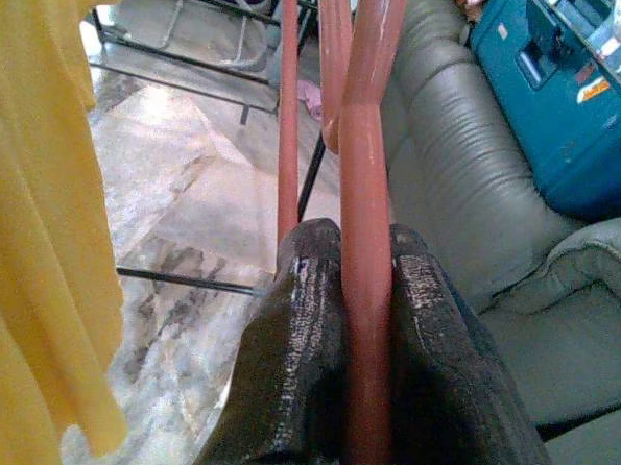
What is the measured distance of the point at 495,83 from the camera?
865 millimetres

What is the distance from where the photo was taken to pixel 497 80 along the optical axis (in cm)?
85.6

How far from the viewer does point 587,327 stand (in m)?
0.585

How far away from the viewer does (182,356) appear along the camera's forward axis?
2.568 feet

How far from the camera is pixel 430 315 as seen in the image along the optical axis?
0.203ft

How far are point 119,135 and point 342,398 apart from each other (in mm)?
1116

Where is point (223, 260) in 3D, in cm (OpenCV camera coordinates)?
(-19.1, 6.1, 93.5)

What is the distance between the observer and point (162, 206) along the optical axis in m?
0.962

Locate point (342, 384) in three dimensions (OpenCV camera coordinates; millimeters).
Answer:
(5, 23, 63)

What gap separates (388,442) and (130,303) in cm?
83.2

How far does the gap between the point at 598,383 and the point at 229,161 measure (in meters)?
0.901

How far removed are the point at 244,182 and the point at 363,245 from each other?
1.040 metres

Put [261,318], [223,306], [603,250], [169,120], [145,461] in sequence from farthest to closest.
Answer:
[169,120] → [223,306] → [145,461] → [603,250] → [261,318]

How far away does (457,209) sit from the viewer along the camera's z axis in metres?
0.807

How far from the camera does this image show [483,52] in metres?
0.922

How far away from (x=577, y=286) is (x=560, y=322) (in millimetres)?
68

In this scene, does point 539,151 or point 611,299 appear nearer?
point 611,299

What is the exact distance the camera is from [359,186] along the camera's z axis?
7.4 centimetres

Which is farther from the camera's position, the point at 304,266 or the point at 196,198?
the point at 196,198

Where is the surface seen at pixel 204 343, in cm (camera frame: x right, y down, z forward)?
(-20.3, 21.2, 81.0)

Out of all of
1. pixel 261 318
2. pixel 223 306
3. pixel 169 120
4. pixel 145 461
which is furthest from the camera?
pixel 169 120

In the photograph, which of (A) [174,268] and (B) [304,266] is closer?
(B) [304,266]

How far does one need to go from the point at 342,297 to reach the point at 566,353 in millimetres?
669
